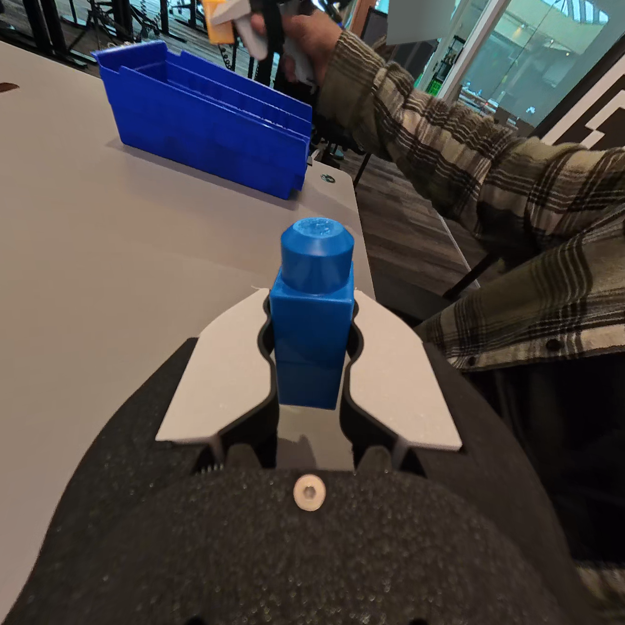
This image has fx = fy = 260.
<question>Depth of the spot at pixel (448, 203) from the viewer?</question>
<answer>Close to 40.1cm.</answer>
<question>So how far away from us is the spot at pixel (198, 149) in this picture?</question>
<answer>Around 40.4cm.</answer>
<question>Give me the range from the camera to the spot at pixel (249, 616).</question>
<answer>Roughly 3.6cm.</answer>
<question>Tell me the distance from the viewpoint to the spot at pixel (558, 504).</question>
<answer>Estimated at 20.2cm.</answer>
